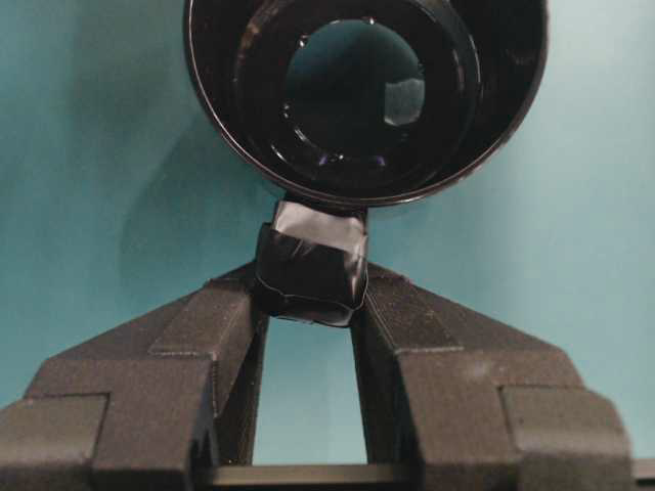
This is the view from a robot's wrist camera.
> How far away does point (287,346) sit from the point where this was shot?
Roughly 7.4 inches.
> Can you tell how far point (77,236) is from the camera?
Roughly 7.5 inches.
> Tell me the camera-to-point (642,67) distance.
Roughly 7.7 inches.
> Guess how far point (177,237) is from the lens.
Roughly 7.5 inches.
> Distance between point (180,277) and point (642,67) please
Roughly 6.0 inches.
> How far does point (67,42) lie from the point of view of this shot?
Roughly 7.8 inches.
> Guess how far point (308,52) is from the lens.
Roughly 6.6 inches.
